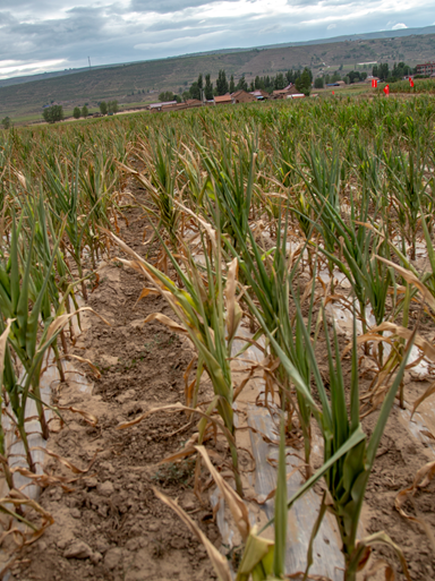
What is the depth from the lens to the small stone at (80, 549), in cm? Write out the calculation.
Edges: (62, 552), (101, 555)
Real size parallel to the image plane ~ 9.5 cm
Apparent size = sqrt((101 - 62)**2 + (555 - 552)**2) = 39 px
Focal length ~ 440 px
Depth = focal length * real size / apparent size = 440 * 9.5 / 39 = 107.2 cm
